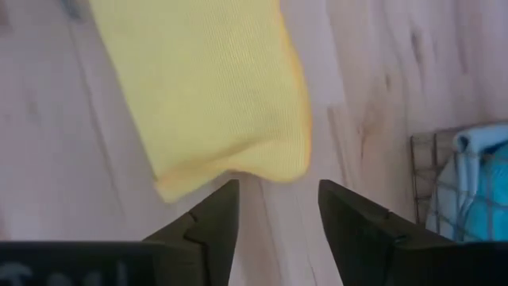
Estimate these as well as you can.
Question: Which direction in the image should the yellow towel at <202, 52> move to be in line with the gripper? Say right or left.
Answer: Right

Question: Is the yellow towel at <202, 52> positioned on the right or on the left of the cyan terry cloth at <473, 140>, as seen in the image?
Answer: Left

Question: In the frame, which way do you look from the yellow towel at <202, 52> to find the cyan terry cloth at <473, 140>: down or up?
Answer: Down

